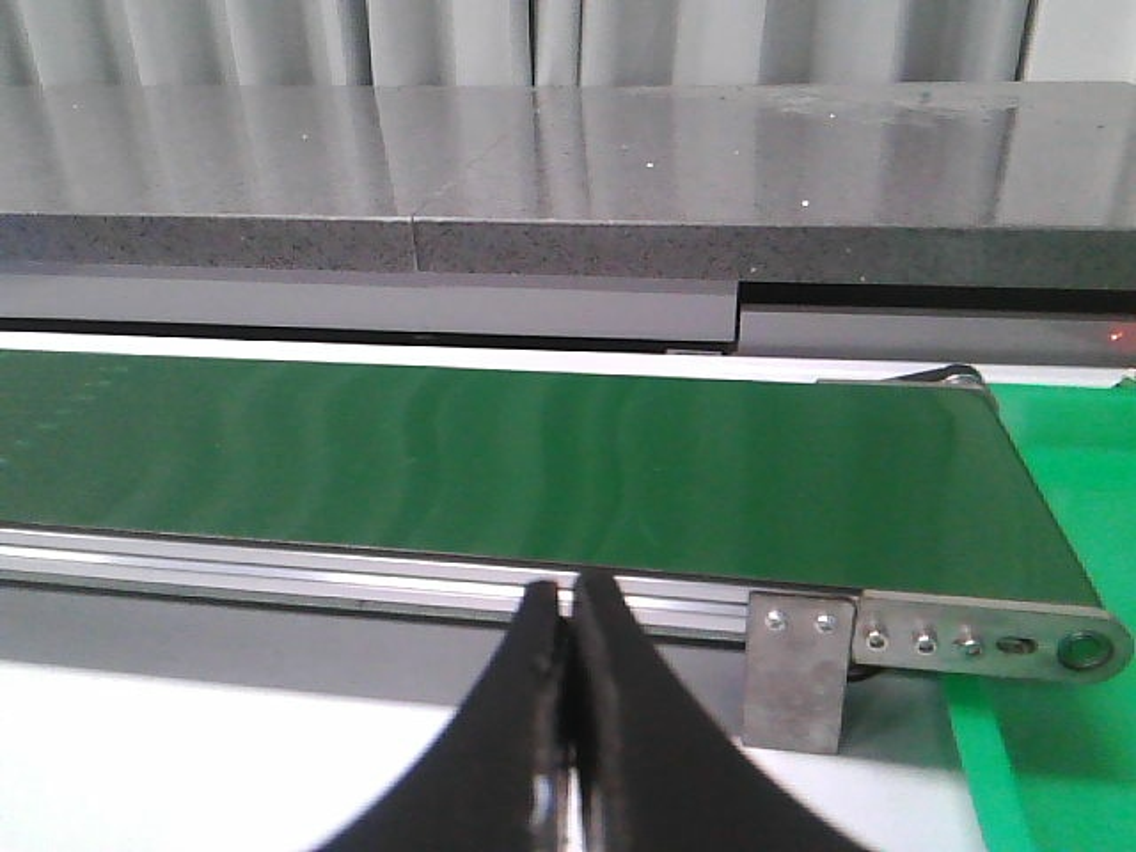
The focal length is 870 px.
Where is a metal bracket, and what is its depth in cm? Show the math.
Pixel: (799, 634)
Opposite edges: (747, 667), (846, 676)
Apparent span = sqrt((846 - 747)**2 + (676 - 667)**2) = 99 px
Real span ~ 3.3 cm
Depth = focal length * real span / apparent span = 870 * 3.3 / 99 = 29.0 cm
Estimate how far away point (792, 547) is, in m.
0.309
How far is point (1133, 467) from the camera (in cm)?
47.1
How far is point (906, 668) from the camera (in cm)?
29.0
